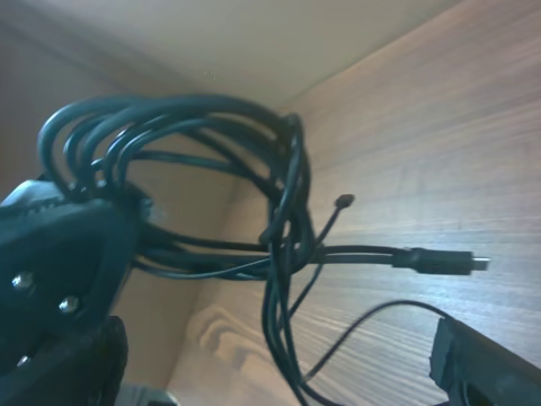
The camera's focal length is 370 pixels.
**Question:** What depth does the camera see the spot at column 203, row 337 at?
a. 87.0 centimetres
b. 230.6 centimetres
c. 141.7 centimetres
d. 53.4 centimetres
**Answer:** a

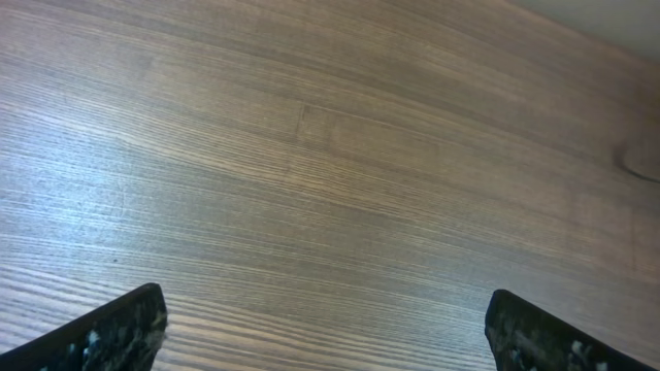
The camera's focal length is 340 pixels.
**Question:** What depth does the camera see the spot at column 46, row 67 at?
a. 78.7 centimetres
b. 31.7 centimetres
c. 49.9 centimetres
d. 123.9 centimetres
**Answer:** b

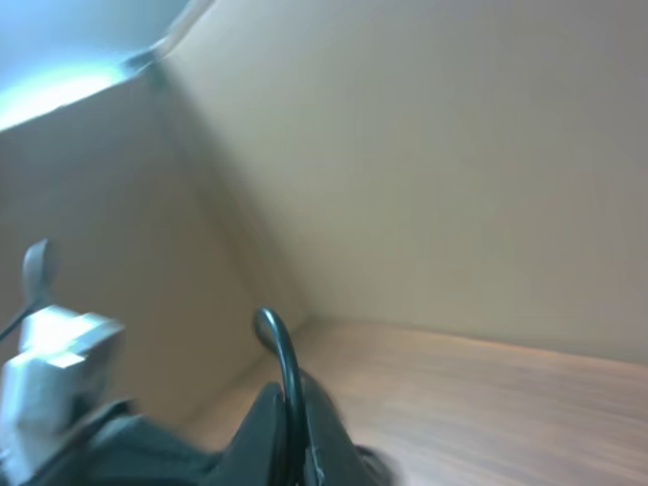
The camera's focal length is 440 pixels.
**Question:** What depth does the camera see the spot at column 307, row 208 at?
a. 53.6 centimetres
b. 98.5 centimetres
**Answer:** b

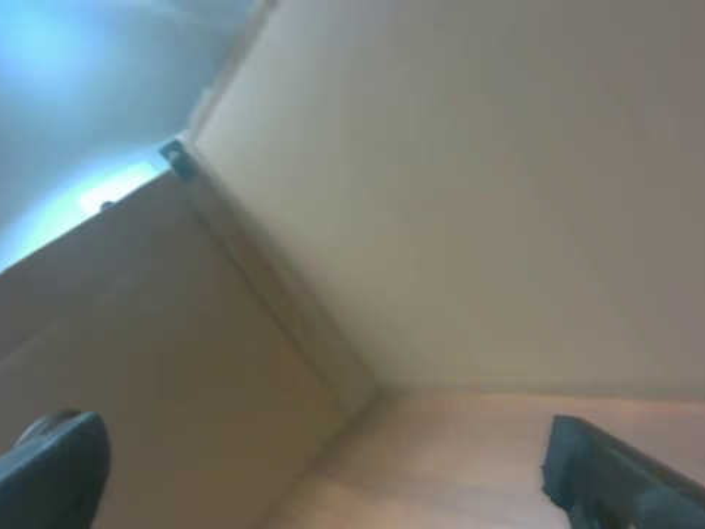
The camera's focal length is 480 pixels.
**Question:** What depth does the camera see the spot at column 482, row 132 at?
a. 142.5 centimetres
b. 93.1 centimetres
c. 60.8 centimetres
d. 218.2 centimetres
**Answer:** c

